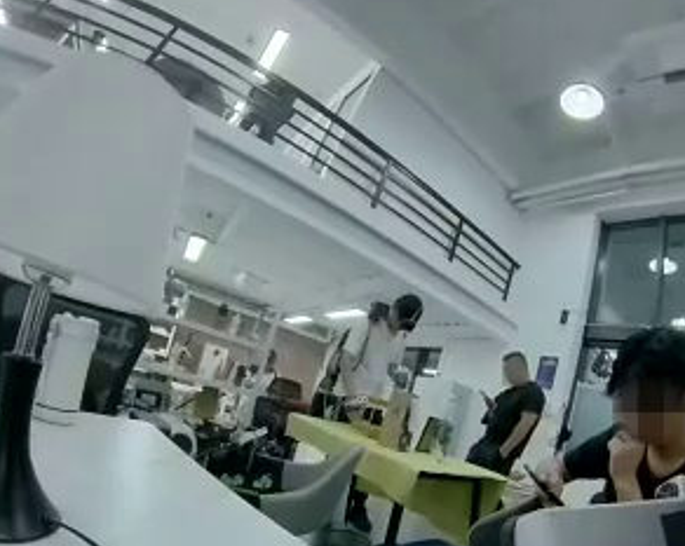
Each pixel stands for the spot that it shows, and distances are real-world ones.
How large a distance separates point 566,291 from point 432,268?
199.5cm

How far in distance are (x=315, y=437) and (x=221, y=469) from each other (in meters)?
1.058

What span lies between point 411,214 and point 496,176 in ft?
6.272

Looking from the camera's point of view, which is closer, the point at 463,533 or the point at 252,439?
the point at 463,533

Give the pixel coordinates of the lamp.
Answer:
[45,242]

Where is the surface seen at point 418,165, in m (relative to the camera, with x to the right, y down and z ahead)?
(0.892, -1.371, 4.544)

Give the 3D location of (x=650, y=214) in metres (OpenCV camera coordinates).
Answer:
(4.038, -1.135, 3.887)

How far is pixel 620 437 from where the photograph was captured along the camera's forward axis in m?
0.533

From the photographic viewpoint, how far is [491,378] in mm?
4590

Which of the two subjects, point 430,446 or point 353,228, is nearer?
point 430,446

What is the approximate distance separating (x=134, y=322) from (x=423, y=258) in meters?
3.304

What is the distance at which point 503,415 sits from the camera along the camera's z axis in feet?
7.332

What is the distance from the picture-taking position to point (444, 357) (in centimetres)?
557.1

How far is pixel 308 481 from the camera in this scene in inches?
43.91

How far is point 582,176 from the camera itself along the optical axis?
14.310ft

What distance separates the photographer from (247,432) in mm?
2644

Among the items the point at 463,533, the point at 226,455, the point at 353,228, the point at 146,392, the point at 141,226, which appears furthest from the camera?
the point at 353,228

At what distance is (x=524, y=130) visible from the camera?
4.970m
